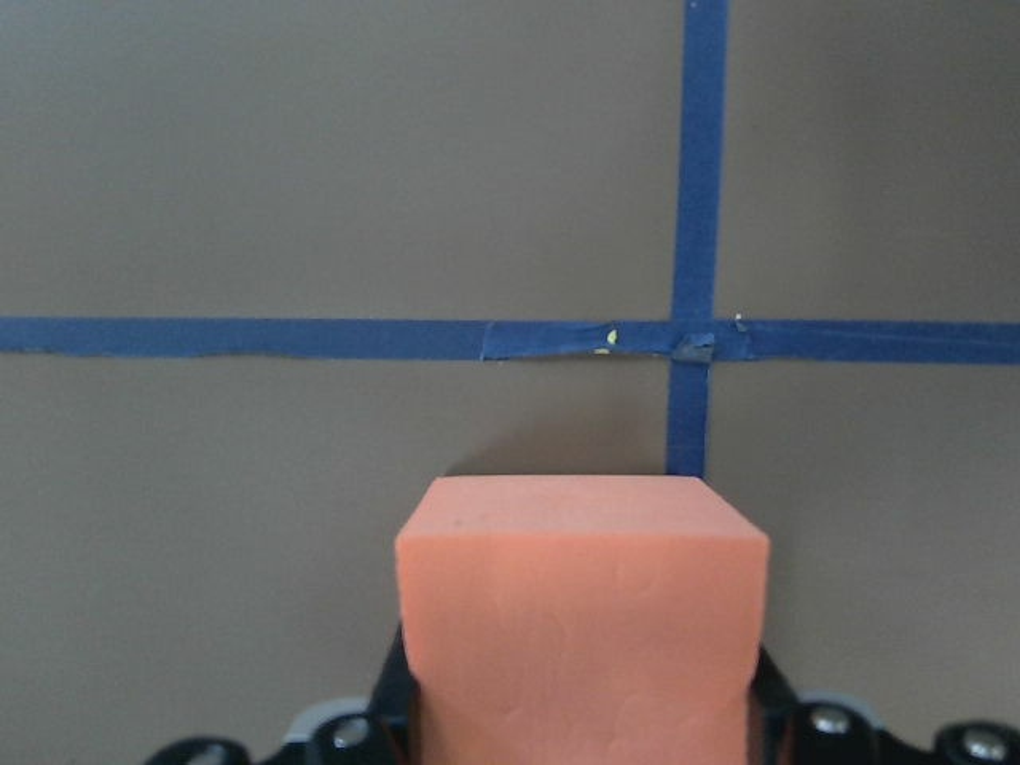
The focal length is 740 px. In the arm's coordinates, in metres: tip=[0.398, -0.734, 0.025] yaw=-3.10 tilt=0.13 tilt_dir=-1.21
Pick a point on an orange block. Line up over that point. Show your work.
Orange block: pixel (582, 612)
Where the gripper would land: (568, 651)
Error right in the picture ≈ 0.003 m
Error up in the picture ≈ 0.018 m
Picture right, in the arm's axes = (cos(yaw), sin(yaw)) = (cos(-3.10), sin(-3.10)) = (-0.999, -0.042)
Picture up, in the arm's axes = (-sin(yaw), cos(yaw)) = (0.042, -0.999)
Move = error right × picture right + error up × picture up = 0.003 × (-0.999, -0.042) + 0.018 × (0.042, -0.999) = (-0.002, -0.018) m
New position = tip + move = (0.398, -0.734) + (-0.002, -0.018) = (0.396, -0.752) m
Length of the move = √((-0.002)² + (-0.018)²) = 0.018 m
Already lined up (within 0.02 m)? 0.018 < 0.02, so yes
